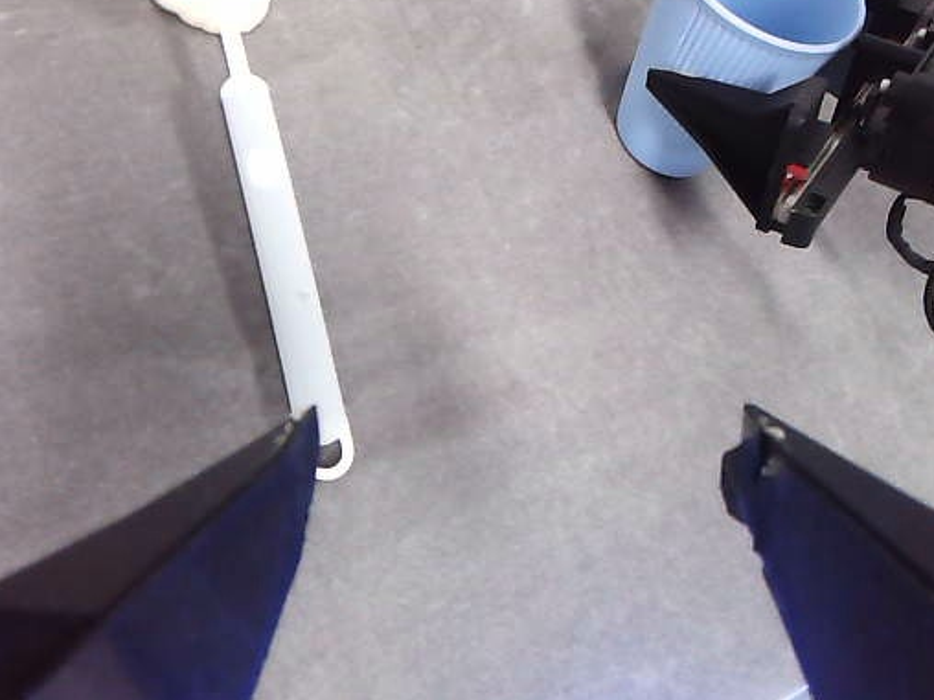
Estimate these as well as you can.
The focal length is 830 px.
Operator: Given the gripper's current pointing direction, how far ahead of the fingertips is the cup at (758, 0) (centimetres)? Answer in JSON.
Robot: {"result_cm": 29.9}
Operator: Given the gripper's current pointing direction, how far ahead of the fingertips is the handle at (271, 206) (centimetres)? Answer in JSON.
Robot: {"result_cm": 20.9}
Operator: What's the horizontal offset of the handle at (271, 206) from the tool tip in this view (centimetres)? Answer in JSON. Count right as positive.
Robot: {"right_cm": -10.2}
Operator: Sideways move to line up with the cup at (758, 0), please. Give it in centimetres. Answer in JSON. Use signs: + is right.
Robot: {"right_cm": 10.4}
